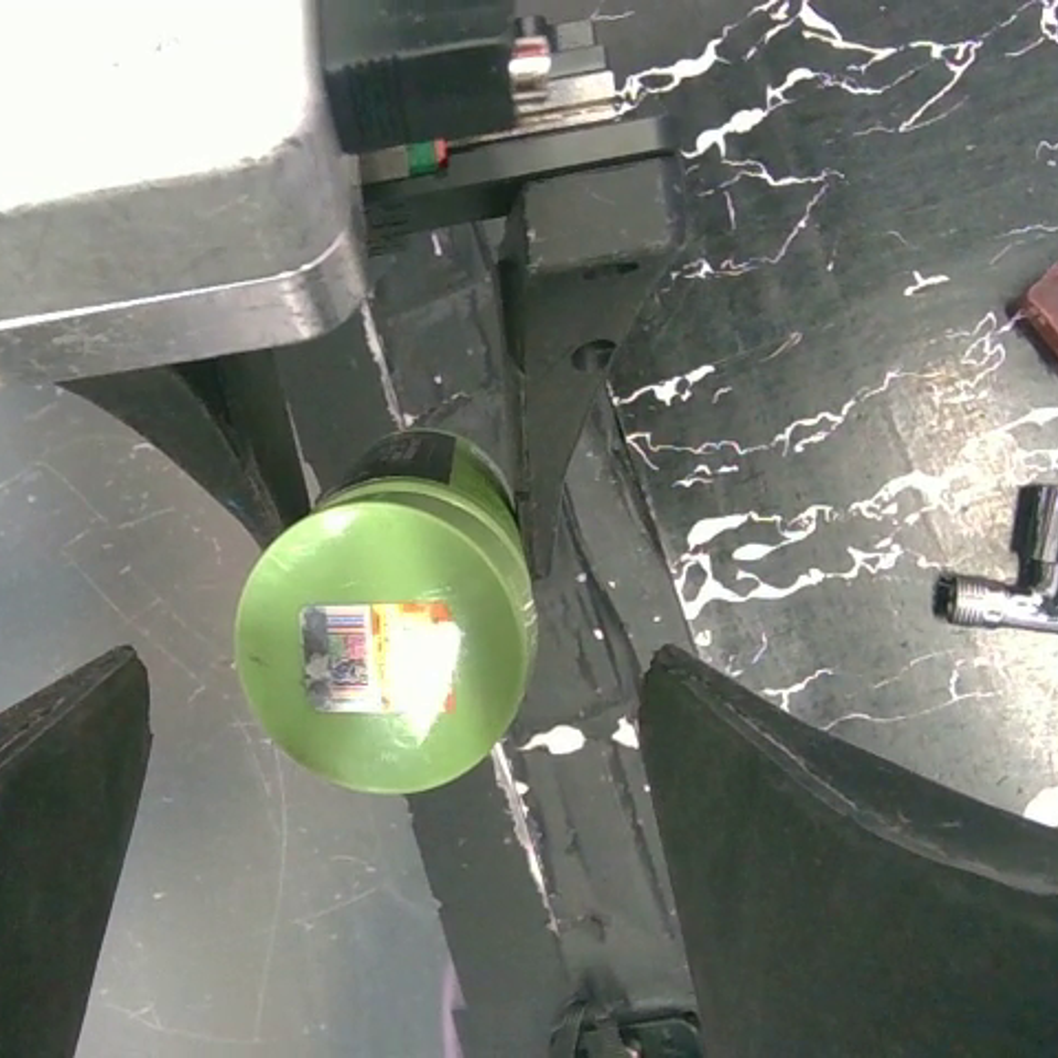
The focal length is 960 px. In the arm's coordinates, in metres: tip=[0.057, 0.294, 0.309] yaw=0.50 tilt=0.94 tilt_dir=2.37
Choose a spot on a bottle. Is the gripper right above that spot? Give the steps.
Bottle: pixel (386, 596)
Going straight down, the gripper lands at: (409, 656)
Gap right in the picture ≈ -0.004 m
Gap up in the picture ≈ 0.010 m
Picture right, in the arm's axes = (cos(yaw), sin(yaw)) = (cos(0.50), sin(0.50)) = (0.878, 0.479)
Picture up, in the arm's axes = (-sin(yaw), cos(yaw)) = (-0.479, 0.878)
Move = gap right × picture right + gap up × picture up = -0.004 × (0.878, 0.479) + 0.010 × (-0.479, 0.878) = (-0.008, 0.007) m
New position = tip + move = (0.057, 0.294) + (-0.008, 0.007) = (0.049, 0.301) m
Distance to move = √((-0.008)² + 0.007²) = 0.011 m
Lined up (within 0.02 m)? 0.011 < 0.02, so yes
